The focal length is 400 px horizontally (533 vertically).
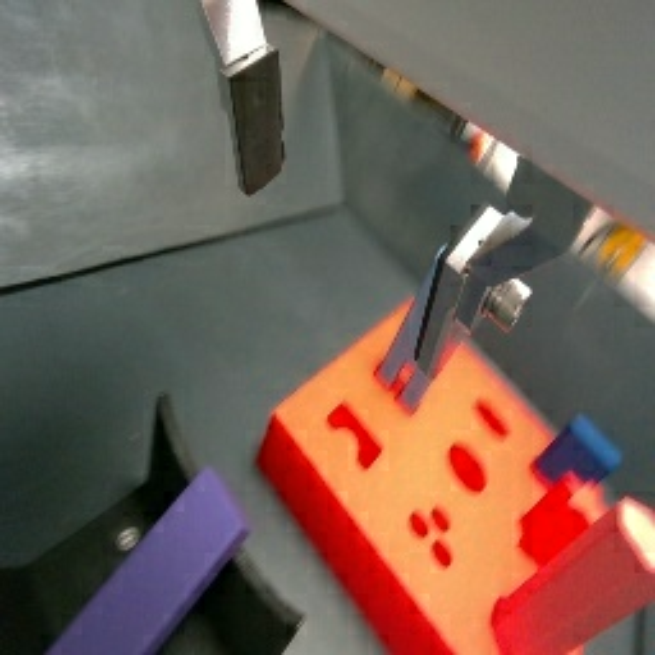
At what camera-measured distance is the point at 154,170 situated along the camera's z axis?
0.399 metres

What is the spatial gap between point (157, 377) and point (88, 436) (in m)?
0.062

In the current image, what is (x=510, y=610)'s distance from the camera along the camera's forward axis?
244 mm

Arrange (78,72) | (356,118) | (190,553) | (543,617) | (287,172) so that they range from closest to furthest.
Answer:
1. (190,553)
2. (543,617)
3. (78,72)
4. (287,172)
5. (356,118)

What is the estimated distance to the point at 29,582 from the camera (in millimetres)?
211

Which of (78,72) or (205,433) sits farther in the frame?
(78,72)

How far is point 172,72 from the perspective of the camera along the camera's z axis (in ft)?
1.375

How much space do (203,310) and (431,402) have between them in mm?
223

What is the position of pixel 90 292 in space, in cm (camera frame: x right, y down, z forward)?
(-19.9, -2.3, 34.5)

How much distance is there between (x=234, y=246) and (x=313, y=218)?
0.489 feet

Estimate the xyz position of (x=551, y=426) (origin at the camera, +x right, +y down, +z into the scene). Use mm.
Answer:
(288, 92, 494)

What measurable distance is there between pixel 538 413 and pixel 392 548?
334 millimetres

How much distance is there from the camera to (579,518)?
0.271 metres

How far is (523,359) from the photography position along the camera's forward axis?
1.661 ft

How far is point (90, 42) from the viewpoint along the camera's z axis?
1.184 feet

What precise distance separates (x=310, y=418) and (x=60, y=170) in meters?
0.266

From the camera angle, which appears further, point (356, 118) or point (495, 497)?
point (356, 118)

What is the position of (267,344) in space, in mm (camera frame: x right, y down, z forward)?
(-52, 12, 394)

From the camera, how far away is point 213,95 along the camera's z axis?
1.494 feet

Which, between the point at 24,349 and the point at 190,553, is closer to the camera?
the point at 190,553

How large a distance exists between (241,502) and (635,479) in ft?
1.475

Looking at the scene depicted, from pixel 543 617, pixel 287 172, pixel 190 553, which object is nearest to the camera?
pixel 190 553

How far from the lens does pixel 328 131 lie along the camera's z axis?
1.988ft
